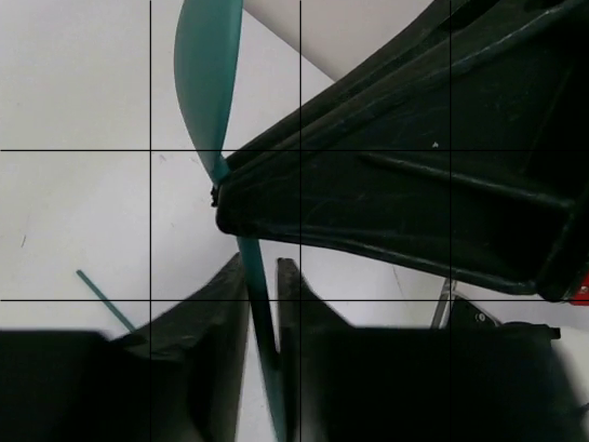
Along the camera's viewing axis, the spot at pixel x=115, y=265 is 419 mm out.
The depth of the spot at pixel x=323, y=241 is 105 mm.
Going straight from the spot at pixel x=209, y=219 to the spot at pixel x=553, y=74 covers 418 mm.
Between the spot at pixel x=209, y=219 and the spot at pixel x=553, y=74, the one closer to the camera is the spot at pixel x=553, y=74.
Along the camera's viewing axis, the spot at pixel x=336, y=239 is 105 mm out.
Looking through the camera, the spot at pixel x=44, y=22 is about 483 mm away.
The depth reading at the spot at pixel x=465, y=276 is 107 mm.
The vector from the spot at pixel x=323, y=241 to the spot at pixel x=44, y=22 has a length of 539 mm.
